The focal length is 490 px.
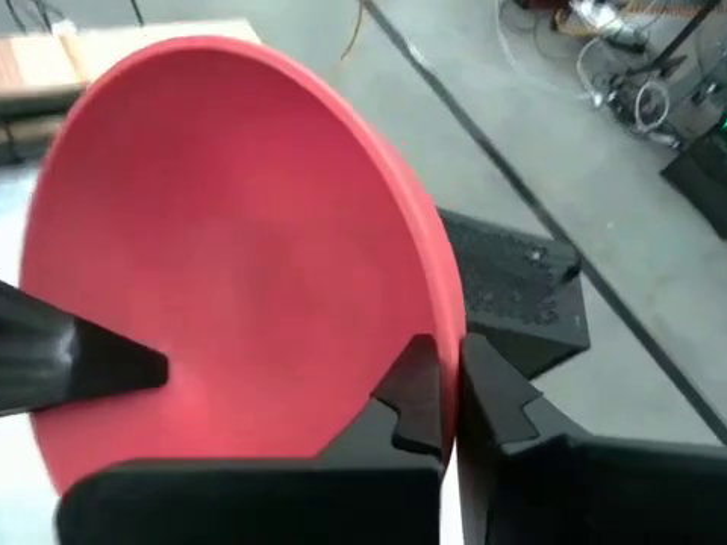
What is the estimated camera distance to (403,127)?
6.204 feet

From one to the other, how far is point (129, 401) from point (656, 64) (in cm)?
282.2

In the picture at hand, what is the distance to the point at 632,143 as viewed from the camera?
233.6 cm

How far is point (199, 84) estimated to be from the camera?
5.20 inches

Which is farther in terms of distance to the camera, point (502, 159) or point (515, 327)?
point (502, 159)

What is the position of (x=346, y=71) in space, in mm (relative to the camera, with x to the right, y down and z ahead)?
(-69, -813, 1981)

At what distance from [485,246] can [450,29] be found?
6.357 feet

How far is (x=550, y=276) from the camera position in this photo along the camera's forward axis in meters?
0.939

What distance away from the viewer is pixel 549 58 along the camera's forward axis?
2.570m

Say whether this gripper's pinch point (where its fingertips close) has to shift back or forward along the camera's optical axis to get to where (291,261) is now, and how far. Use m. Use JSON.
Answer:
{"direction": "forward", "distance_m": 0.051}

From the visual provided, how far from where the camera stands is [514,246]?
0.939 m

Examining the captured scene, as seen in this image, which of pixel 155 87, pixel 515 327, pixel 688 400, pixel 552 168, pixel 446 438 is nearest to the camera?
pixel 446 438

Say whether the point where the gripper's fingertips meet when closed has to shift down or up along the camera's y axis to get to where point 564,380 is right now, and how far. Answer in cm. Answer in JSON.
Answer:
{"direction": "down", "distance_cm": 31.8}

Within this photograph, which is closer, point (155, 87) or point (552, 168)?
point (155, 87)

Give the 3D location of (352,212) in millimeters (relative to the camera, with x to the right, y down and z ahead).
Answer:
(-3, -17, 137)

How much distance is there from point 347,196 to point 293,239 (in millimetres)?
30

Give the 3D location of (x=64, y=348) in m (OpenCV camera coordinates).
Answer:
(-0.097, 0.025, 0.160)

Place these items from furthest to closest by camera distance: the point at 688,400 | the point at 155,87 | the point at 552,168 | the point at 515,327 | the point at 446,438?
the point at 552,168, the point at 688,400, the point at 515,327, the point at 155,87, the point at 446,438

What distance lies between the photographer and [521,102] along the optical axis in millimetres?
2267

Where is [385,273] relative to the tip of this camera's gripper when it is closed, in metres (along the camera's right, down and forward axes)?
(-0.008, -0.019, 0.027)

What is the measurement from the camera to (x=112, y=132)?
15.0cm

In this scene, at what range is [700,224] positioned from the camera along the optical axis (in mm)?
2133

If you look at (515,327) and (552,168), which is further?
(552,168)

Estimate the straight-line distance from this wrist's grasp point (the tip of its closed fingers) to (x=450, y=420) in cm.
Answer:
2.6

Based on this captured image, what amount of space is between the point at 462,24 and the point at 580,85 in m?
0.692

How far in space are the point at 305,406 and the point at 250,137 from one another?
8.4 centimetres

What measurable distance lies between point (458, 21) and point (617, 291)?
162.1 centimetres
